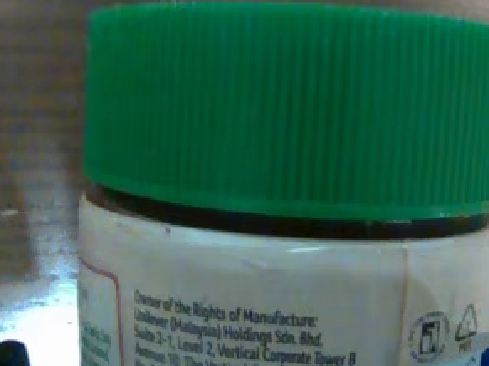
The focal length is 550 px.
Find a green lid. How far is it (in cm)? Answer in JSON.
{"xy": [353, 146], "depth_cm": 5.7}
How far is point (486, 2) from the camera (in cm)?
12.8
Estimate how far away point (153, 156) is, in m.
0.062
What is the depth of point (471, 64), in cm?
6.0
